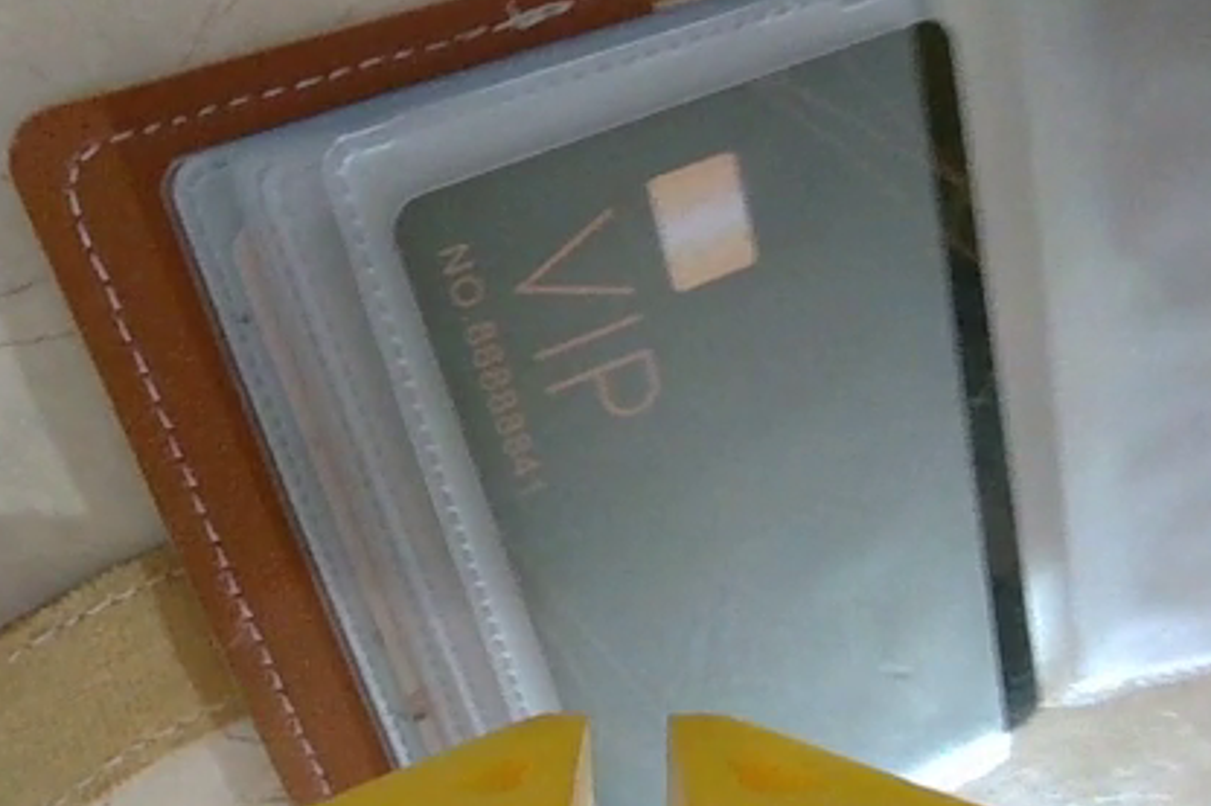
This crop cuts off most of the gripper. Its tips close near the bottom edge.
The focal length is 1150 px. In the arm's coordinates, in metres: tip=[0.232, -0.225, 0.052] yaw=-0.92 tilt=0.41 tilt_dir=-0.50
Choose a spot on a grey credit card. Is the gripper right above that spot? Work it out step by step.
Grey credit card: at (755, 484)
Spot straight below the gripper: (550, 647)
Offset right in the picture ≈ 0.020 m
Offset up in the picture ≈ 0.015 m
Picture right, in the arm's axes = (cos(yaw), sin(yaw)) = (cos(-0.92), sin(-0.92)) = (0.606, -0.796)
Picture up, in the arm's axes = (-sin(yaw), cos(yaw)) = (0.796, 0.606)
Move = offset right × picture right + offset up × picture up = 0.020 × (0.606, -0.796) + 0.015 × (0.796, 0.606) = (0.024, -0.007) m
Target = tip + move = (0.232, -0.225) + (0.024, -0.007) = (0.256, -0.232) m
Length of the move = √(0.024² + (-0.007)²) = 0.025 m
Lined up (within 0.02 m)? 0.025 ≥ 0.02, so no
